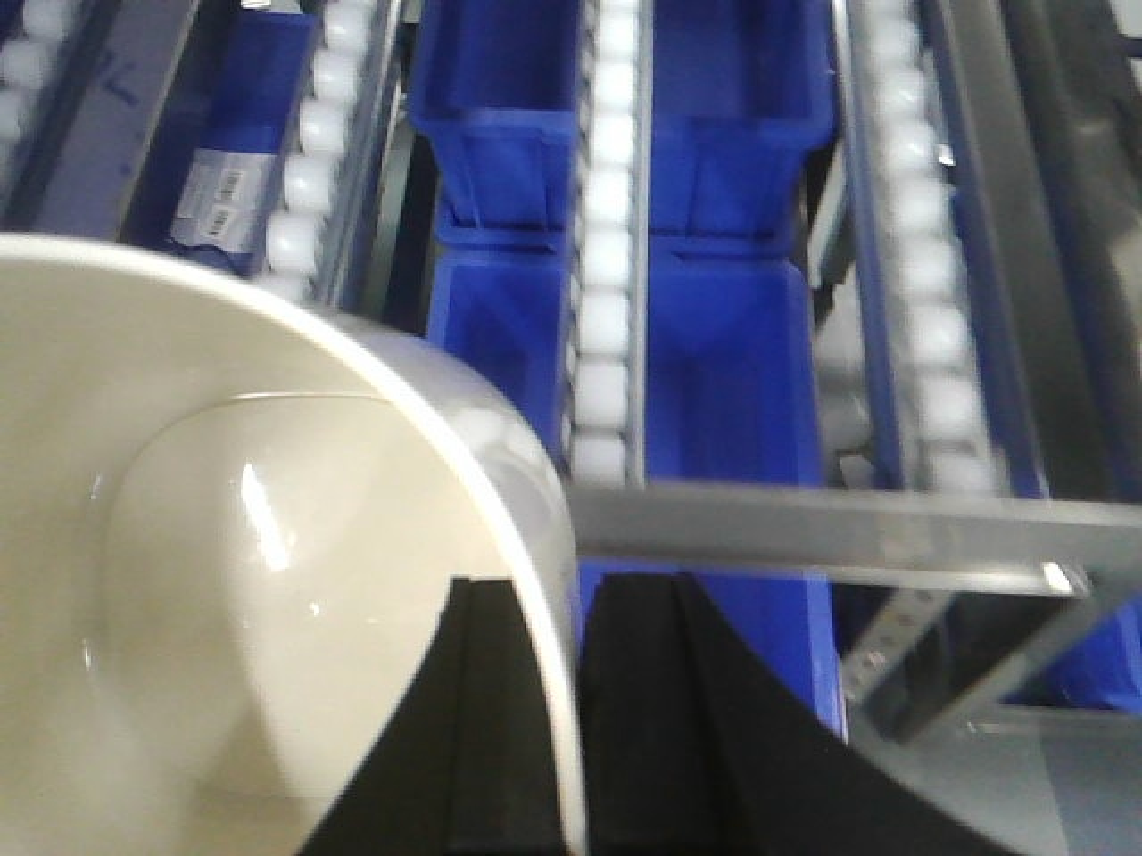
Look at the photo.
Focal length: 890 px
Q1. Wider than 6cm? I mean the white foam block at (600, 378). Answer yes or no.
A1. No

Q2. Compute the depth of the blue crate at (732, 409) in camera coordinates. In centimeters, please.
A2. Looks like 89.2cm.

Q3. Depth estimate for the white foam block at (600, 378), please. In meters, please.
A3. The camera is 0.382m from the white foam block at (600, 378).

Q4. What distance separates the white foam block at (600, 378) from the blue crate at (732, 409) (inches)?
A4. Straight line: 20.9in.

